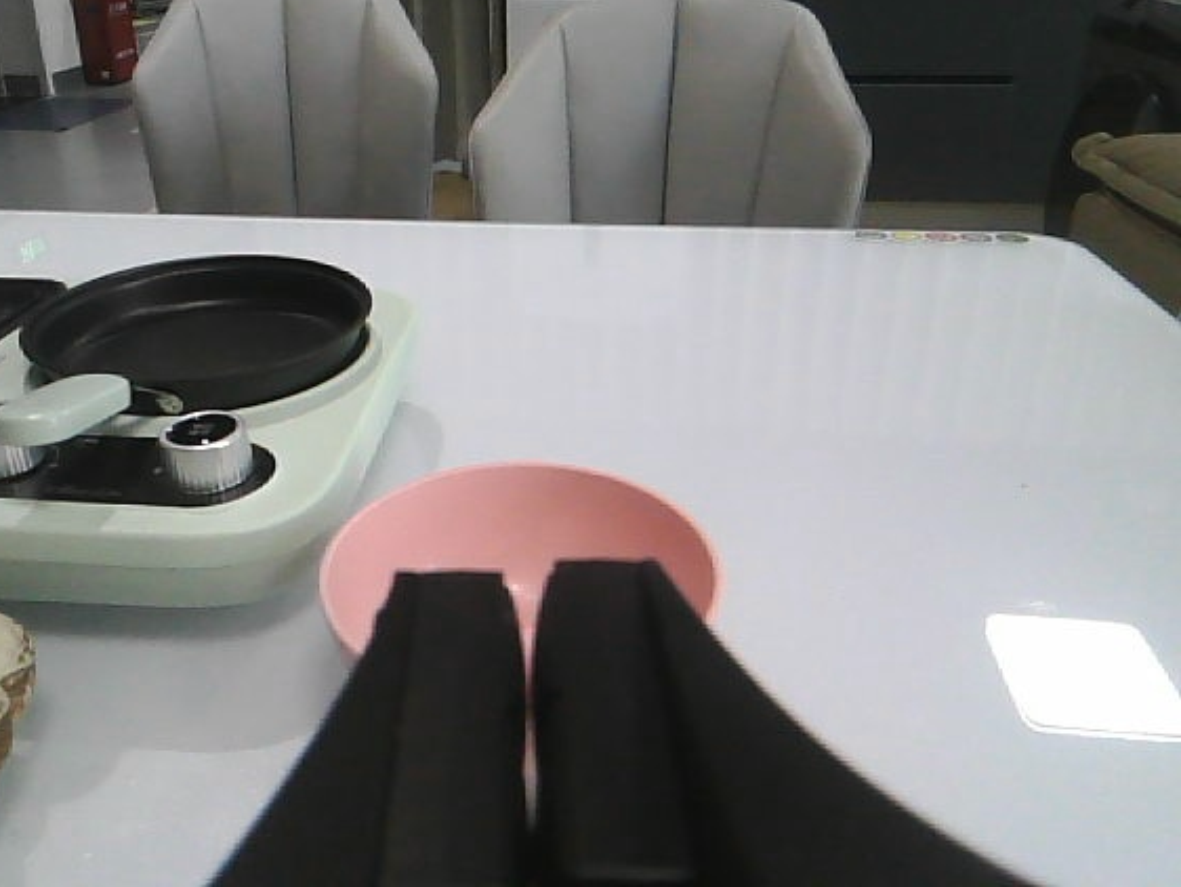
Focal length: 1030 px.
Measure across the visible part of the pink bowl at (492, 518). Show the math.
True size ≈ 13.3 cm
Edge pixels: (321, 563), (712, 548)
Size in the image = √((712 − 321)² + (563 − 548)²) = 391 px
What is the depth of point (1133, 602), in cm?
41.5
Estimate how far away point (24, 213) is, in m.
0.948
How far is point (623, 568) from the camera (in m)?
0.111
